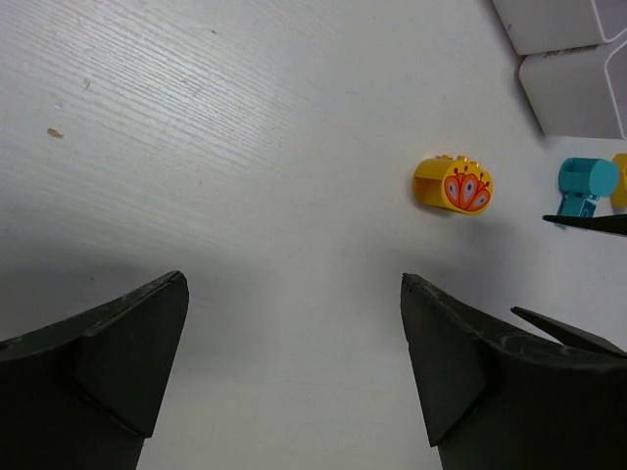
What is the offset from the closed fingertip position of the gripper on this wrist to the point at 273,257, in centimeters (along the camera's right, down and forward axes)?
(-1.7, -0.4, 11.8)

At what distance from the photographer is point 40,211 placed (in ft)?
0.64

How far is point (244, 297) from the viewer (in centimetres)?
26.3

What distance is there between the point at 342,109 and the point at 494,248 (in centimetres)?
23.1

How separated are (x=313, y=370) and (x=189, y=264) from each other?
0.454 feet

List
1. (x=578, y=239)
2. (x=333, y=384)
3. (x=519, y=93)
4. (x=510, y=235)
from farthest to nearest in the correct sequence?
(x=578, y=239), (x=510, y=235), (x=519, y=93), (x=333, y=384)

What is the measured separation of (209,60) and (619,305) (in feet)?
2.24

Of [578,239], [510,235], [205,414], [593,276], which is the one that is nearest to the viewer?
[205,414]

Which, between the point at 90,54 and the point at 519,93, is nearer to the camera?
the point at 90,54

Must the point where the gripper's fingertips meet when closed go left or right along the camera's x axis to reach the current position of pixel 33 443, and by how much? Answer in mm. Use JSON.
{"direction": "left", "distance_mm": 44}

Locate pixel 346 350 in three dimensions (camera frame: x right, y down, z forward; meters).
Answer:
(0.033, 0.093, 0.321)

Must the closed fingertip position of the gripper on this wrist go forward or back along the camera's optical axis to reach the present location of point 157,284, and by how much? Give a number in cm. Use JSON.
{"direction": "back", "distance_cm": 2.2}

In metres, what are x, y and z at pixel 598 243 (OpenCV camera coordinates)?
(0.388, 0.006, 0.506)

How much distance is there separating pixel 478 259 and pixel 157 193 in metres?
0.31

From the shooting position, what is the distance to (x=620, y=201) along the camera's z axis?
0.49 meters

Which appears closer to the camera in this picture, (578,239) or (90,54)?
(90,54)

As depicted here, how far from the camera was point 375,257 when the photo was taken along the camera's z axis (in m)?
0.31

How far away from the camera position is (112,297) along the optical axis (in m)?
0.22

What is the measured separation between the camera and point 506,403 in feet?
0.23

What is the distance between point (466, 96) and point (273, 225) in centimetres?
20.4

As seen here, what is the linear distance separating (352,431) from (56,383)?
324mm

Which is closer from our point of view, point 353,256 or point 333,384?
point 353,256

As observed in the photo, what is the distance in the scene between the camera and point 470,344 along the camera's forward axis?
3.33 inches

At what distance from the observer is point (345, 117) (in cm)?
27.1

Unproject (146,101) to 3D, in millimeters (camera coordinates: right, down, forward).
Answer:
(-87, -75, 207)

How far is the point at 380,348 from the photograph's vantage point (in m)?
0.34

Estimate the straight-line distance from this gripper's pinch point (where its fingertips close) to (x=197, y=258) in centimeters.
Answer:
11.1
